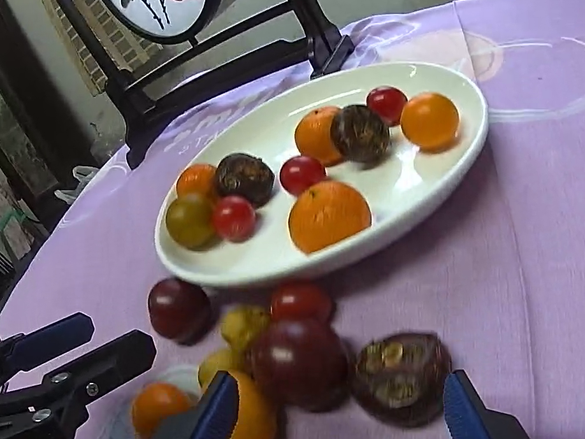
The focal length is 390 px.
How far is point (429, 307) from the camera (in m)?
0.18
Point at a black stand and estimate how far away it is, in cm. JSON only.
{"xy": [324, 48], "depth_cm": 41.6}
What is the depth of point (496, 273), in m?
0.18
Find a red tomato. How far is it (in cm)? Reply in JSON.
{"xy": [299, 172], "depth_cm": 24.9}
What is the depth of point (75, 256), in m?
0.41
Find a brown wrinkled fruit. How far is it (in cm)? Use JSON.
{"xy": [402, 371], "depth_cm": 14.5}
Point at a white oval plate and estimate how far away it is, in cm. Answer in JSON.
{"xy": [402, 189], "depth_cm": 23.6}
